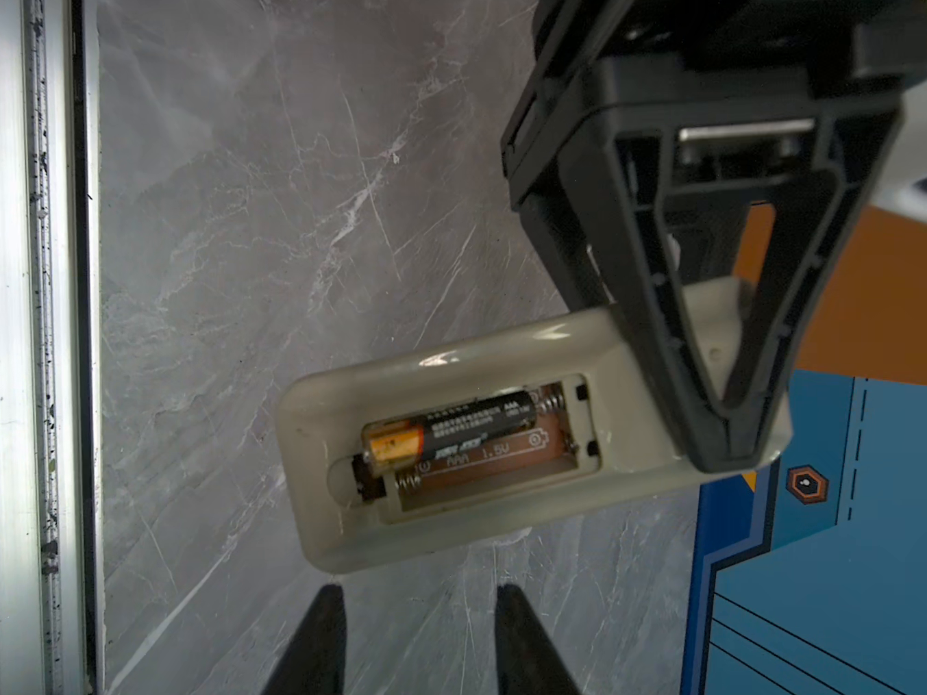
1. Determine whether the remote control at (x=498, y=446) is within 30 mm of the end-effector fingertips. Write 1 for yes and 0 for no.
0
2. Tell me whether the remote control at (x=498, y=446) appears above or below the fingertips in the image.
above
